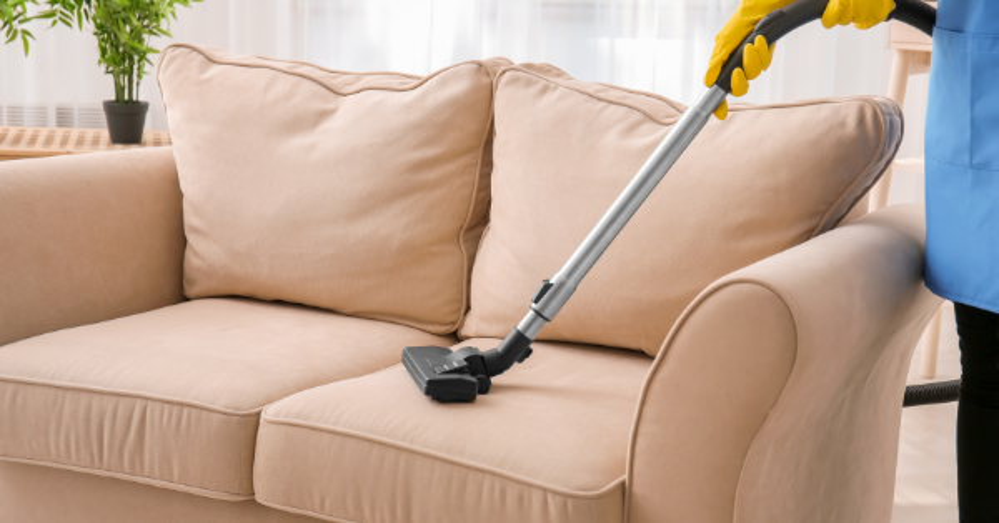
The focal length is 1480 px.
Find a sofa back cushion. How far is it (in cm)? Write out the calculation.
Pixel: (680, 219)
Edge pixels: (483, 239), (896, 145)
Span in pixels = √((896 - 483)² + (239 - 145)²) = 424 px
True span ≈ 67.4 cm
Depth = focal length × true span / span in pixels = 1480 × 67.4 / 424 = 235.3 cm
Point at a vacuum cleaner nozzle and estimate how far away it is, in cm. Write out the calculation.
Pixel: (463, 367)
Edge pixels: (412, 377), (530, 353)
Span in pixels = √((530 - 412)² + (377 - 353)²) = 120 px
True span ≈ 18.0 cm
Depth = focal length × true span / span in pixels = 1480 × 18.0 / 120 = 222.0 cm
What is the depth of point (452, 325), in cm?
261.5
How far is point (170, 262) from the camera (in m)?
2.798
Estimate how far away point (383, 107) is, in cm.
265.1
